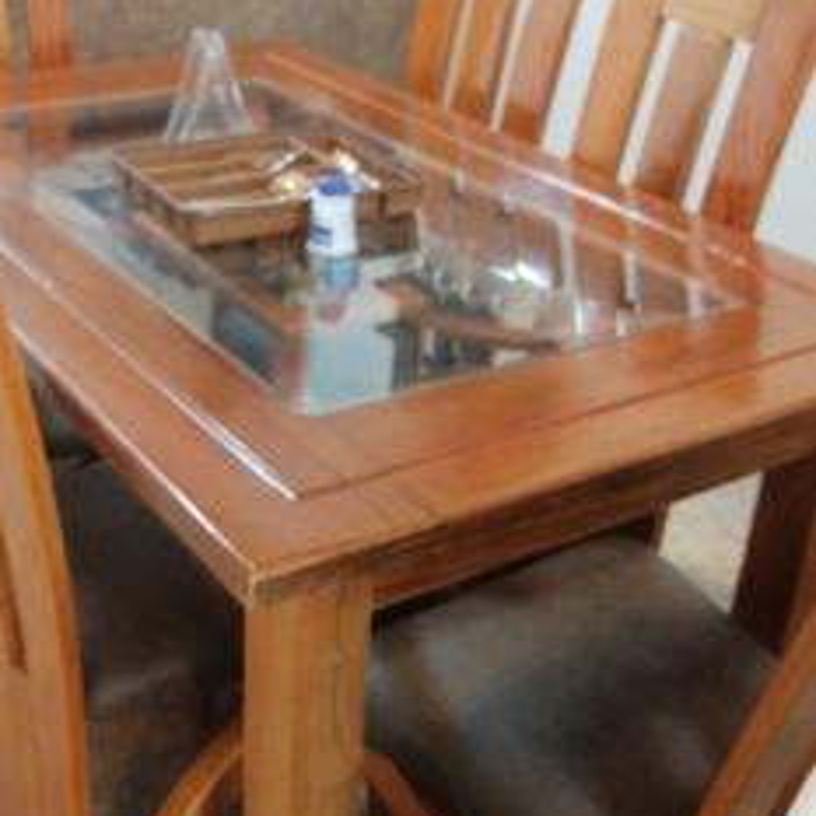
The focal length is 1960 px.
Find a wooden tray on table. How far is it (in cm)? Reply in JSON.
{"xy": [257, 183], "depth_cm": 256.5}
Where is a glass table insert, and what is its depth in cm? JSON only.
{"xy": [372, 299], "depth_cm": 233.6}
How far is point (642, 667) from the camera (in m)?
2.251
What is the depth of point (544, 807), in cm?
207.4
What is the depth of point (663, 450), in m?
2.013
